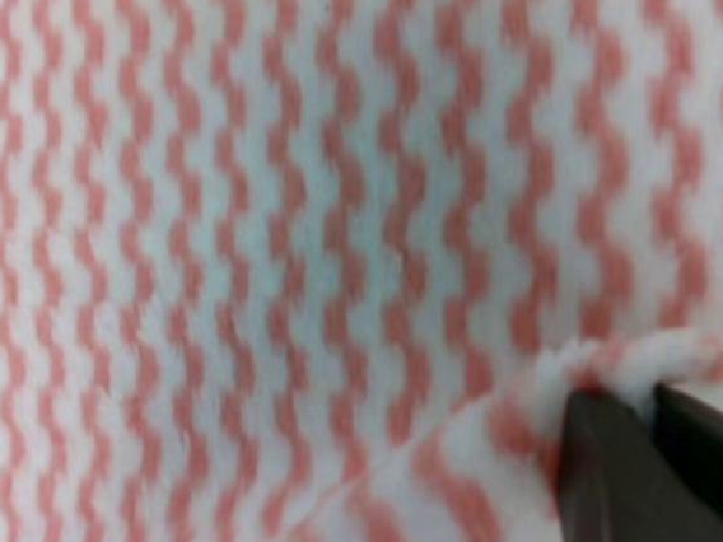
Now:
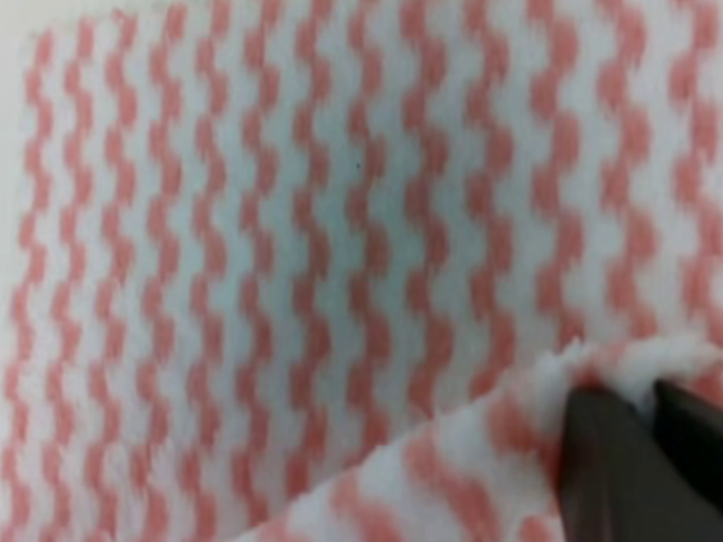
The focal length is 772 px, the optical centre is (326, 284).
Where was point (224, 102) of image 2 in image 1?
out of view
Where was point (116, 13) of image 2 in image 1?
out of view
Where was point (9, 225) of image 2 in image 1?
out of view
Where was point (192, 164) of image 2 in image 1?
[162, 21]
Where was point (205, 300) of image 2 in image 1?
[182, 159]
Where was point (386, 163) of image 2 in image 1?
[356, 6]
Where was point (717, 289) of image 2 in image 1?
[684, 111]
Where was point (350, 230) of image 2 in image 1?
[322, 78]
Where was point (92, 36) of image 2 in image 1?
out of view
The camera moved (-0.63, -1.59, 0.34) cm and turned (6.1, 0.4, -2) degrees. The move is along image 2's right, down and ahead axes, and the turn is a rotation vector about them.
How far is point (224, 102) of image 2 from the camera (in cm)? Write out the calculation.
Match in image 1: out of view, so can't triangulate
Estimated depth ≈ 19.8 cm
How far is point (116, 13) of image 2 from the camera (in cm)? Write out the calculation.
Match in image 1: out of view, so can't triangulate
Estimated depth ≈ 21.5 cm
